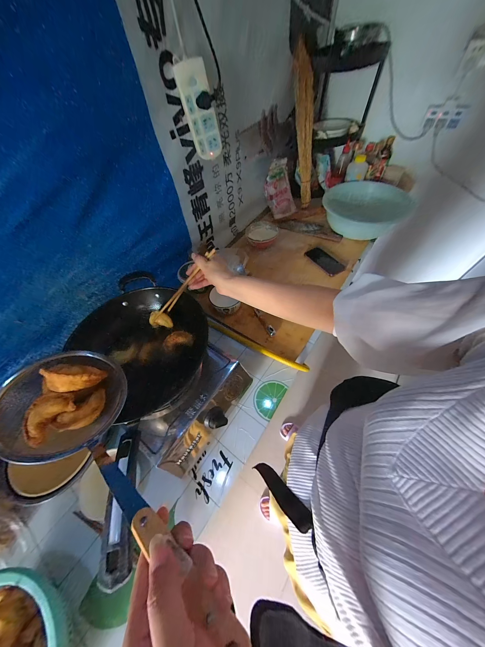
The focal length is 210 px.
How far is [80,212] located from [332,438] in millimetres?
728

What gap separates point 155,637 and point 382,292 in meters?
0.387

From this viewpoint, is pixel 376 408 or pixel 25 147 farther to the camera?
pixel 25 147

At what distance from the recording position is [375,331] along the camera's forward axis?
0.972 feet

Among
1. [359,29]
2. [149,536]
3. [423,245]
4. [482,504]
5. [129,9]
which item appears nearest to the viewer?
[482,504]

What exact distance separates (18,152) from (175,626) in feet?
2.395

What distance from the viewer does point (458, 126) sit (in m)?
0.884

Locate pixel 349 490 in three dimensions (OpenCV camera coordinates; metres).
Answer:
(0.134, 0.210, 0.259)

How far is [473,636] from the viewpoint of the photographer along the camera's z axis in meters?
0.108

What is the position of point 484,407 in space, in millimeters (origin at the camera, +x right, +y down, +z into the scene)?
(183, 63, 155)

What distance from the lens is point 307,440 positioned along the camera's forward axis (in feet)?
1.249

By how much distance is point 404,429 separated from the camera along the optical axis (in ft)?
0.608

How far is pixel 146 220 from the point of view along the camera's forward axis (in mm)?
613

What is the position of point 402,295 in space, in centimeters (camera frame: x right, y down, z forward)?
(21.6, -3.8, 27.8)

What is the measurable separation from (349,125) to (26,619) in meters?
1.810

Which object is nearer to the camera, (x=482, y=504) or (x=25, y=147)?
(x=482, y=504)

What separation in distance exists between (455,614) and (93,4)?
820 millimetres

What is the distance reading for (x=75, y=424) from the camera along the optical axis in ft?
0.993

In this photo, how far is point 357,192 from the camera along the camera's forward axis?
0.978m

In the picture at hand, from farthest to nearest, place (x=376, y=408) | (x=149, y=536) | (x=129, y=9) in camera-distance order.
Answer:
(x=129, y=9), (x=376, y=408), (x=149, y=536)

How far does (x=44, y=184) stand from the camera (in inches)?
17.54

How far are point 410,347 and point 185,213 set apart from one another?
0.701m

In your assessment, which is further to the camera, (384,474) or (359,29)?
(359,29)
